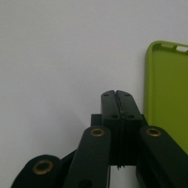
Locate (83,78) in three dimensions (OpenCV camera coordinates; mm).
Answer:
(-9, -14, 156)

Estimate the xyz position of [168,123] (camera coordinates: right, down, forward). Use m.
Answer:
(0.061, 0.024, 0.136)

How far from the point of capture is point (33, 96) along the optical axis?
0.469 ft

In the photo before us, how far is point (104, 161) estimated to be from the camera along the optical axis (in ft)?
0.178

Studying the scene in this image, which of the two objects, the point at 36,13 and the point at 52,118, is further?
the point at 36,13

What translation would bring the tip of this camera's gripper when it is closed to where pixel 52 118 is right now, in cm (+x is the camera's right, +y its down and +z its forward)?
(-4.5, 1.3, 2.3)

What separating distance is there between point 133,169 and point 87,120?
50mm

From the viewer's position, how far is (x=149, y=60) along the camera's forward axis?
15.9cm

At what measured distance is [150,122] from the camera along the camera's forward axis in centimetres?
12.4

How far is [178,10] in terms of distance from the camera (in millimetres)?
221

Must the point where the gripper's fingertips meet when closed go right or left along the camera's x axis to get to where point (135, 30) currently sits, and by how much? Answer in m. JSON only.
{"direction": "right", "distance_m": 0.034}

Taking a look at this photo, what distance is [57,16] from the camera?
0.645 ft

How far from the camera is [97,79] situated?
156 millimetres

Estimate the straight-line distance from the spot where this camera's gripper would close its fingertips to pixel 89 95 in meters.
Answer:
0.040

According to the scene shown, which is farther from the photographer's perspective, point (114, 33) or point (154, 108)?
point (114, 33)

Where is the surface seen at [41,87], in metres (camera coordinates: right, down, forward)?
(-0.045, -0.006, 0.148)

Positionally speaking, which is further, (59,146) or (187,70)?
(187,70)

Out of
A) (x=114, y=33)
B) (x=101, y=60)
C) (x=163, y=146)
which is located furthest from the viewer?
(x=114, y=33)

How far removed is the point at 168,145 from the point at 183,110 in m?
0.097

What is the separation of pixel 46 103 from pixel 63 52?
58 millimetres

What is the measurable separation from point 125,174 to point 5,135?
0.089 m

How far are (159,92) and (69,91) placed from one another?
0.080 meters

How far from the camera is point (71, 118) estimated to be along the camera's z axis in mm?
136

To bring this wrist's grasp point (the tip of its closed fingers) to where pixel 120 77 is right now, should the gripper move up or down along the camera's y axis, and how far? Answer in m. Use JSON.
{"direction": "up", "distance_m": 0.022}

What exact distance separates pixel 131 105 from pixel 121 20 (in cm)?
15.0

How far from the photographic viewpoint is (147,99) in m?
0.140

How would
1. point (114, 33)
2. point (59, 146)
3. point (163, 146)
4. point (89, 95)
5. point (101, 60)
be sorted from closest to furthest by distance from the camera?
1. point (163, 146)
2. point (59, 146)
3. point (89, 95)
4. point (101, 60)
5. point (114, 33)
